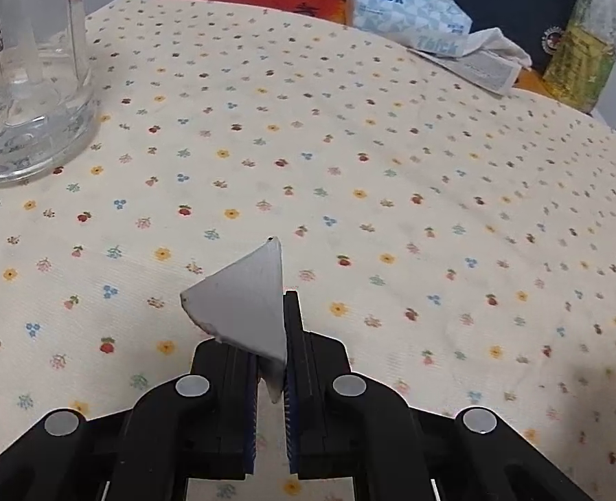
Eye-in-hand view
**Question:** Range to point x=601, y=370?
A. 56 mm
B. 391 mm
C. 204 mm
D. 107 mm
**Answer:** C

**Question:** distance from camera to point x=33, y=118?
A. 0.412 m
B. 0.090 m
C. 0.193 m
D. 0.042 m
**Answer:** C

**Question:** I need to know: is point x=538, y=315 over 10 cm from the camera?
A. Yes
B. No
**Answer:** A

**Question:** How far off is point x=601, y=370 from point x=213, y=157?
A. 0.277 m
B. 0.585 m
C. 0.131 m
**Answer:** A

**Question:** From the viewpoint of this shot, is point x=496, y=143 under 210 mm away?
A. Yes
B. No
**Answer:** B

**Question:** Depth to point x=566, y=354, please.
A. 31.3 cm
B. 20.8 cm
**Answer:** B

